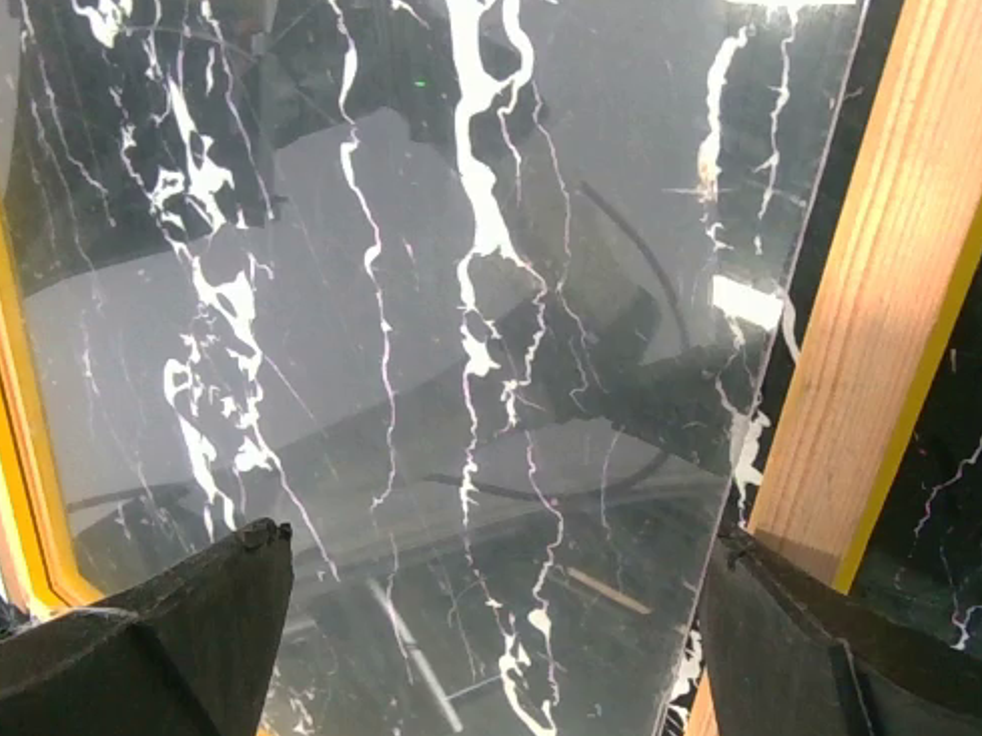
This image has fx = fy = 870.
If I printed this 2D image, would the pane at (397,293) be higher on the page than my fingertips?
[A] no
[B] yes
B
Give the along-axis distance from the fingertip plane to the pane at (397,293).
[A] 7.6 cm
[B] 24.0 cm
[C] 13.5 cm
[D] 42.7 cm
A
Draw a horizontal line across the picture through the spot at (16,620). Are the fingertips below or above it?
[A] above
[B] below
A
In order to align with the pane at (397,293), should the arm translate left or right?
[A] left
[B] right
A
